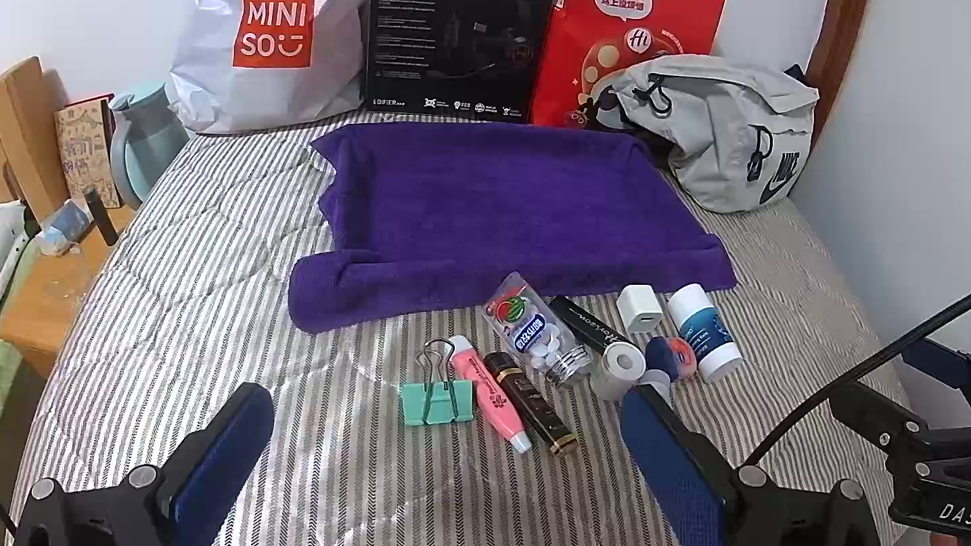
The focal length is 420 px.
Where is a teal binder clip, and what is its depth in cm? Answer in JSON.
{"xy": [429, 401], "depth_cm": 23.6}
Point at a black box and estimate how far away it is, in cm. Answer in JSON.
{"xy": [459, 10], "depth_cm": 40.9}
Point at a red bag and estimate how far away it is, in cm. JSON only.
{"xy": [628, 4], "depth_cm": 37.6}
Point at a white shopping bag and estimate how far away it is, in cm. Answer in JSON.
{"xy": [268, 53], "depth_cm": 36.3}
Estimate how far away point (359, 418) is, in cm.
23.5
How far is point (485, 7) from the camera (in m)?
0.407
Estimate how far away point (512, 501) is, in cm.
20.6
